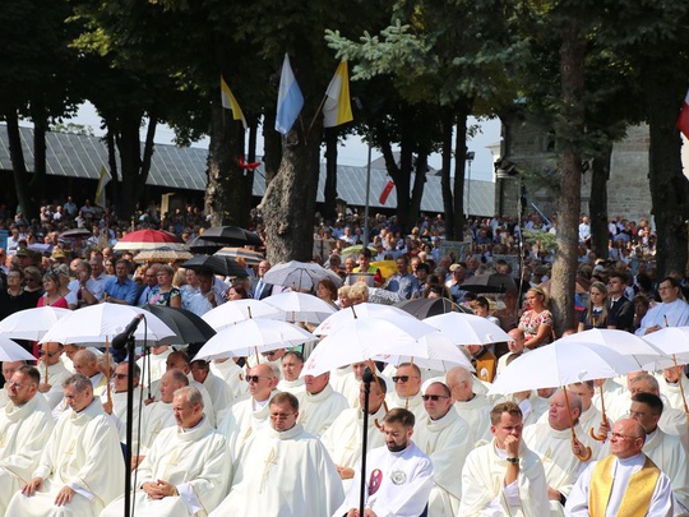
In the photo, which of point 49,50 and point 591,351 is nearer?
point 591,351

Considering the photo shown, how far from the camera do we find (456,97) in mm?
14410

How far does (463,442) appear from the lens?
9008mm

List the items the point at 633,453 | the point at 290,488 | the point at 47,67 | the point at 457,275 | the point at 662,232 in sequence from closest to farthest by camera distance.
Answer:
the point at 633,453
the point at 290,488
the point at 457,275
the point at 662,232
the point at 47,67

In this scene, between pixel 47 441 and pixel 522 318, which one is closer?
pixel 47 441

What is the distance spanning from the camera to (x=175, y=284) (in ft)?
48.0

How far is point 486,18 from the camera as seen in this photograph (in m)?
14.1

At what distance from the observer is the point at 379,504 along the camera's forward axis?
26.7 ft

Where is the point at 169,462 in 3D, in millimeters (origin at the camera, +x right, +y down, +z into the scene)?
(-1413, 1644, 9091)

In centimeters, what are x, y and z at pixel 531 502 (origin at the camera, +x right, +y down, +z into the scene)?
(132, 171, 793)

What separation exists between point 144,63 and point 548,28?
35.4 feet

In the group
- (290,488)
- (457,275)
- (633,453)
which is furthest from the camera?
(457,275)

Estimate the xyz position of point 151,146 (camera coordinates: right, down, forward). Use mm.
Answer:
(-7682, -4462, 44896)

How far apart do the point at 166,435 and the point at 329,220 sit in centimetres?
3504

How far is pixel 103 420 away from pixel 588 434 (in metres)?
4.02

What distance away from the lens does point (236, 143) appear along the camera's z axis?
75.1 ft

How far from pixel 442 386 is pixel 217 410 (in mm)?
3300

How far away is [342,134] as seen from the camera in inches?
1846

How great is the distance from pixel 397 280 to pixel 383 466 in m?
8.13

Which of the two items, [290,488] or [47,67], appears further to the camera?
[47,67]

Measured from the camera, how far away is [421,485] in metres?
8.09

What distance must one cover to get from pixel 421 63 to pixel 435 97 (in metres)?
4.04

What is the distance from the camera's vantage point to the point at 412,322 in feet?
32.3
